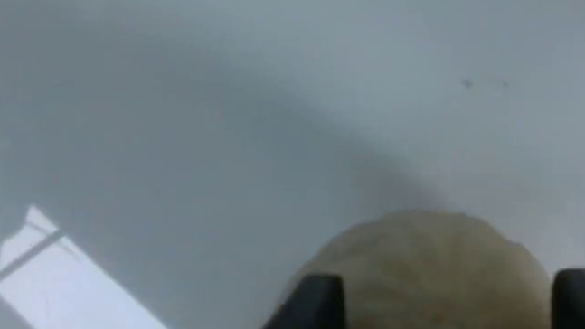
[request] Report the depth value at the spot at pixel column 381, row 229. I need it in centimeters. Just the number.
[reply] 16.8
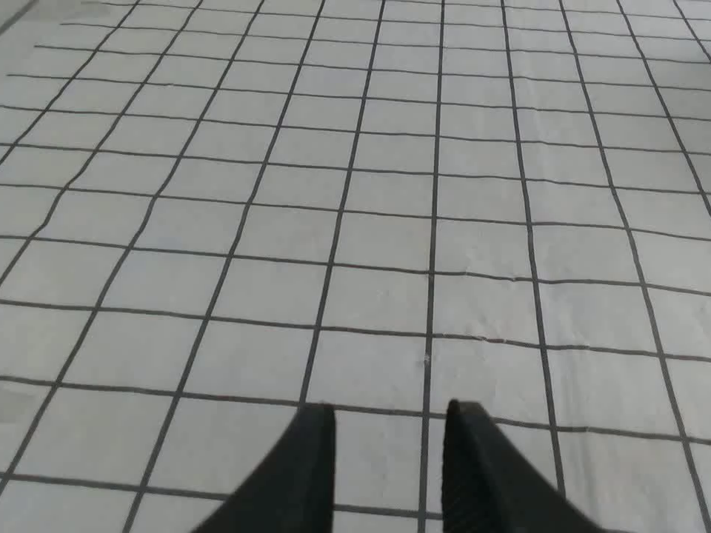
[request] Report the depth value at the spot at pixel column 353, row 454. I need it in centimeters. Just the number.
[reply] 24.9
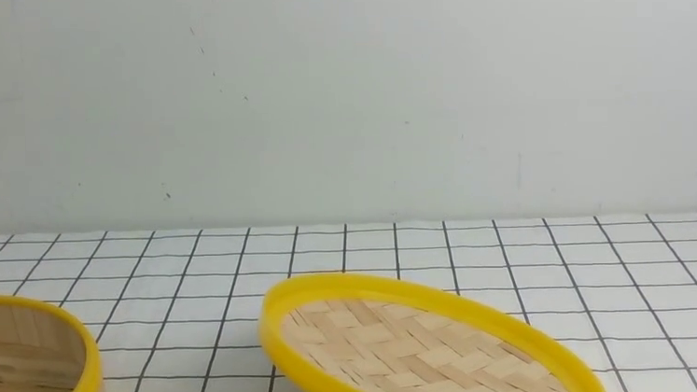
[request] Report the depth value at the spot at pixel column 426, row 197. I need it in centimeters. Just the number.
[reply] 80.9
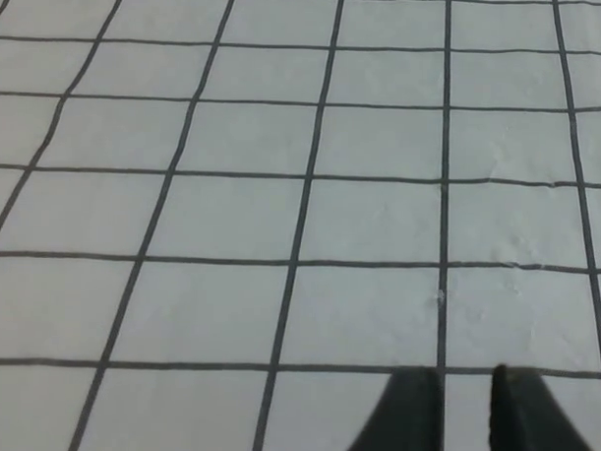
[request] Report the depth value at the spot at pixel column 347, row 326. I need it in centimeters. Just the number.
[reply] 27.5
